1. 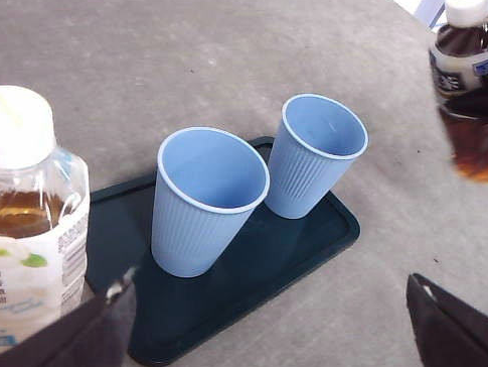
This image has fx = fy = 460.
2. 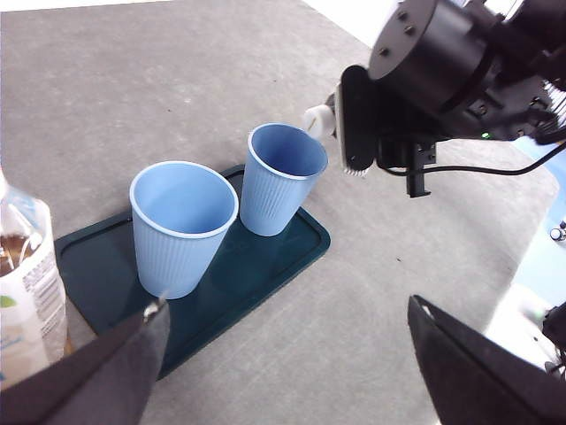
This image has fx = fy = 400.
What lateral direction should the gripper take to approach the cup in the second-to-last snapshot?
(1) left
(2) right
2
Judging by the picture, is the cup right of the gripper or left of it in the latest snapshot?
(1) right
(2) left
2
